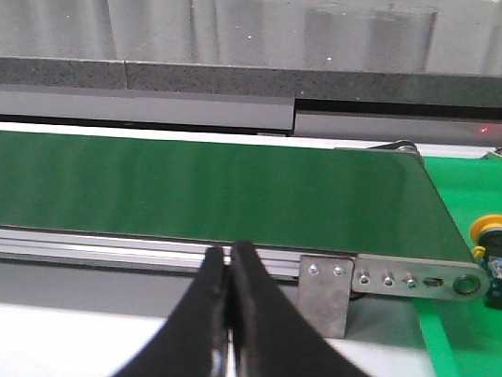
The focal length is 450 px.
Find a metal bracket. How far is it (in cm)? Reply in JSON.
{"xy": [326, 290], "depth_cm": 29.5}
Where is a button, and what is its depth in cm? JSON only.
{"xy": [498, 253], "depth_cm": 34.6}
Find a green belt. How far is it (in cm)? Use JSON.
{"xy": [183, 187], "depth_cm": 35.9}
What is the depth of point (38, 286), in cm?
36.3
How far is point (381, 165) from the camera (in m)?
0.387
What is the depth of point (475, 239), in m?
0.385
